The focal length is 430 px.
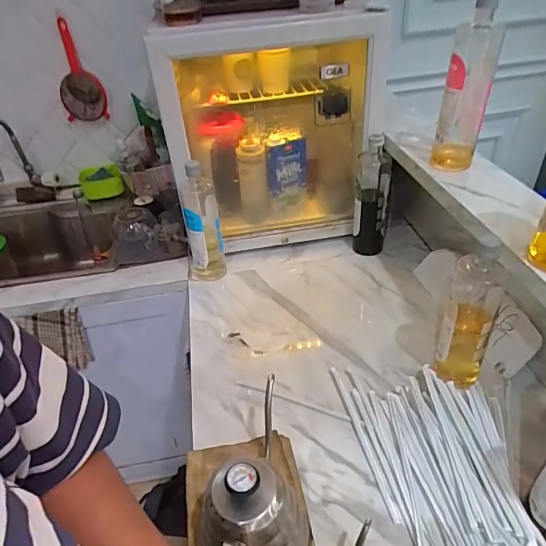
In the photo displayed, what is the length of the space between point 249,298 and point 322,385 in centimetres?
25.8

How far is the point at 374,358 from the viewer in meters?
0.773

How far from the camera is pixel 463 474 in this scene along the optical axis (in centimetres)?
56.6

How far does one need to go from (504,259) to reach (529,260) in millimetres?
31

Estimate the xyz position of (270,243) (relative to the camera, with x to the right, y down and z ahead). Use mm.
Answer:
(-6, -70, 1042)

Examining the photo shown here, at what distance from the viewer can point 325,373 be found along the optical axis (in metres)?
0.754

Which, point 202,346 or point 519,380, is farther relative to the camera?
point 202,346

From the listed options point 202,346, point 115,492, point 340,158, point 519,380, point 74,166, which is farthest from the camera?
point 74,166

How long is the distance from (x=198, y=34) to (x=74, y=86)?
63.9cm

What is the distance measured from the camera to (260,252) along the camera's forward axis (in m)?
1.053

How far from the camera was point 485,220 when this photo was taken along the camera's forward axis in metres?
0.636

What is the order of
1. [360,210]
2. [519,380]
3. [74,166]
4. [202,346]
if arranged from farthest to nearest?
[74,166]
[360,210]
[202,346]
[519,380]

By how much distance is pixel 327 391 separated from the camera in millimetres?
725

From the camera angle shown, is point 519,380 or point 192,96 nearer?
point 519,380

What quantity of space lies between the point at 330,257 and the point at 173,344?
0.431 m

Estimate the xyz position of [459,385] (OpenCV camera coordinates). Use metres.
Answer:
(0.301, 0.182, 0.698)

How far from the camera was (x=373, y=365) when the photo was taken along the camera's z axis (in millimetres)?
760

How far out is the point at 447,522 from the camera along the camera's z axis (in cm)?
53.1

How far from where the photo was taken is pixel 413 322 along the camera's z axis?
83.4 centimetres

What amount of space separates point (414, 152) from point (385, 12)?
271 millimetres

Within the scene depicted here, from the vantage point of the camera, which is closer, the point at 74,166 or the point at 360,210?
the point at 360,210

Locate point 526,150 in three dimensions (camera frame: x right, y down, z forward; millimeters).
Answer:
(914, -442, 1558)

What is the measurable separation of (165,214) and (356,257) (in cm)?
50.1
